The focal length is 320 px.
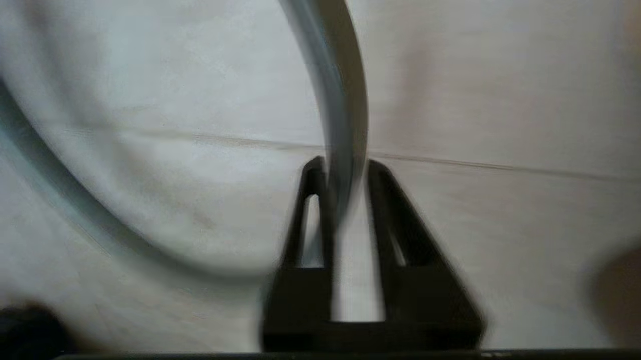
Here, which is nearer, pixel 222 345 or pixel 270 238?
pixel 270 238

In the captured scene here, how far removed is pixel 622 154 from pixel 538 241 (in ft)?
0.271

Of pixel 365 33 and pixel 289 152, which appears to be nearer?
pixel 365 33

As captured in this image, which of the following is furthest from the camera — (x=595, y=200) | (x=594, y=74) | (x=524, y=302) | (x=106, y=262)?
(x=106, y=262)

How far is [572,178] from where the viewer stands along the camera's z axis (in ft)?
0.717

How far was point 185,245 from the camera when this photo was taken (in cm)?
32.4

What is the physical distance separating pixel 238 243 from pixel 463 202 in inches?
7.93

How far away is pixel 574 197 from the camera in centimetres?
22.5

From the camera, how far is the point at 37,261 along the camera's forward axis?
1.268 feet

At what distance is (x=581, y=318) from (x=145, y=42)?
419 mm

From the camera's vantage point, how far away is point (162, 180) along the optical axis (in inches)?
11.27

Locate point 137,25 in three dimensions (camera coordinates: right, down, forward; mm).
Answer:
(-122, -104, 218)

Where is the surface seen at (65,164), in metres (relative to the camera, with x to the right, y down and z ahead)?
(-0.231, -0.014, 0.294)

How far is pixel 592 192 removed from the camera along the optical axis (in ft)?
0.726

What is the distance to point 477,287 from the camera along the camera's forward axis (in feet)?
0.931

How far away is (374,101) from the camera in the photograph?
215 mm

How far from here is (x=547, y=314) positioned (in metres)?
0.287

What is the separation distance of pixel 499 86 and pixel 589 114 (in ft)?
0.190

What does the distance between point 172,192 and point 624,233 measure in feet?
1.176

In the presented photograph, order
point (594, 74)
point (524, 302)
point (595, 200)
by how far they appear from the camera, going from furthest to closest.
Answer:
point (524, 302) → point (595, 200) → point (594, 74)

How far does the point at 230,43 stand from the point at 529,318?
342 mm

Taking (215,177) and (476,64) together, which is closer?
(476,64)

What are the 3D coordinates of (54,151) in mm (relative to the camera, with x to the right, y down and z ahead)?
(-237, -25, 289)
